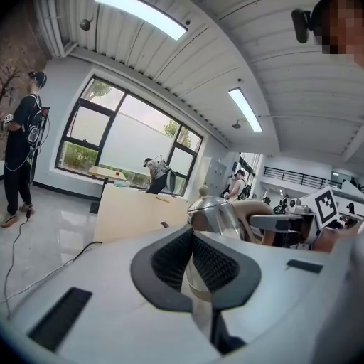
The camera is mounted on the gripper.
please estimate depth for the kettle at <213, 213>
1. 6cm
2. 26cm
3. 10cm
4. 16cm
4. 16cm

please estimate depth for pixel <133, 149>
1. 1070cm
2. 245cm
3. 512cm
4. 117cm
2. 245cm

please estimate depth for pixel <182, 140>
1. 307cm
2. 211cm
1. 307cm

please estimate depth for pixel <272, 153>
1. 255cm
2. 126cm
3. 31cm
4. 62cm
1. 255cm

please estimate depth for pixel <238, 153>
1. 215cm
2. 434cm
2. 434cm

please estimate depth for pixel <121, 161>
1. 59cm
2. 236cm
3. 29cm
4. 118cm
2. 236cm

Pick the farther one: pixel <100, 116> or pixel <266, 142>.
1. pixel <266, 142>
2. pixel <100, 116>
1. pixel <266, 142>

